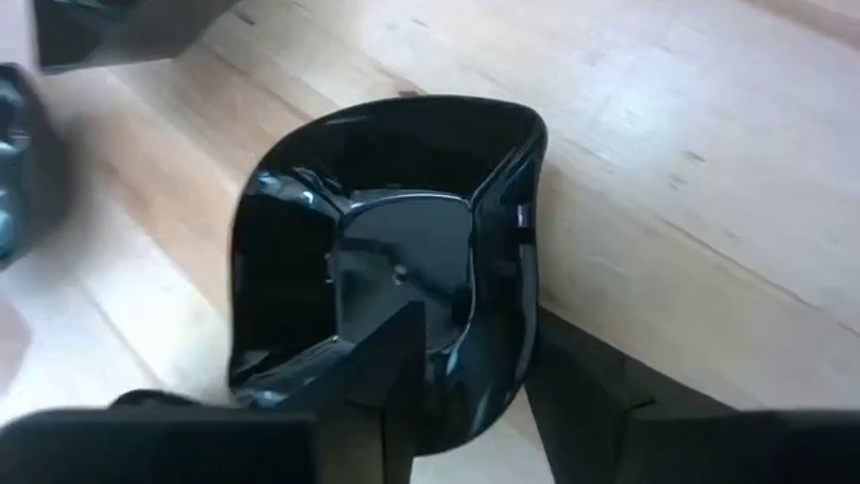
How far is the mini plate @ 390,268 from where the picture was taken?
10.0 cm
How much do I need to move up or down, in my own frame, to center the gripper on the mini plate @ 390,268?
1.5 cm up
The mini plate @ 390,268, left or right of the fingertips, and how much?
1.9 cm left
